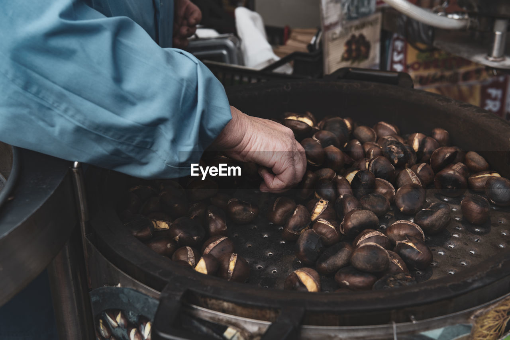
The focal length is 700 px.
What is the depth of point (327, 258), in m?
0.62
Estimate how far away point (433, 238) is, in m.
0.67
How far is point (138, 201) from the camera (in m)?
0.70
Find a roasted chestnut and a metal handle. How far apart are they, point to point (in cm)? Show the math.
Roasted chestnut: pixel (355, 278), depth ≈ 59.0 cm
Metal handle: pixel (371, 76), depth ≈ 86.9 cm
Difference across the image ≈ 21.8 cm
Depth difference = 86.9 - 59.0 = 27.9 cm
Straight-line distance = √(difference across the image² + depth difference²) = √(21.8² + 27.9²) = 35.4 cm
